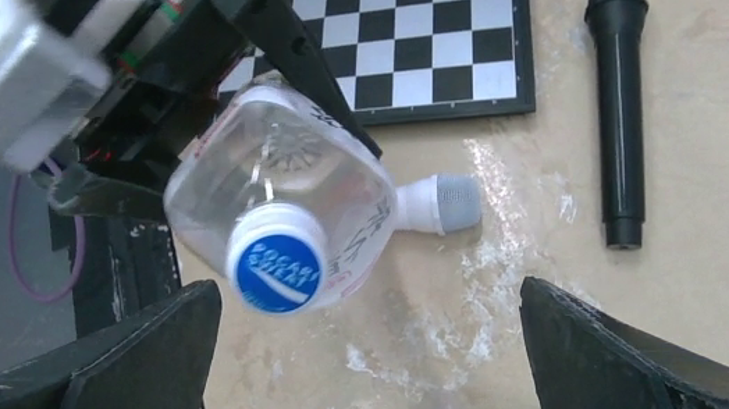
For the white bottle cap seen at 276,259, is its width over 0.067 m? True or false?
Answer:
false
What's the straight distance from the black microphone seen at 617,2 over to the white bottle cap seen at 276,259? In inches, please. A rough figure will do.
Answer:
16
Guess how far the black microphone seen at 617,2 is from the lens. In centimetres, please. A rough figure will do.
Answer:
44
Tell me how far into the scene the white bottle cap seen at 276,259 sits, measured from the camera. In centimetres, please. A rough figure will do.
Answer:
15
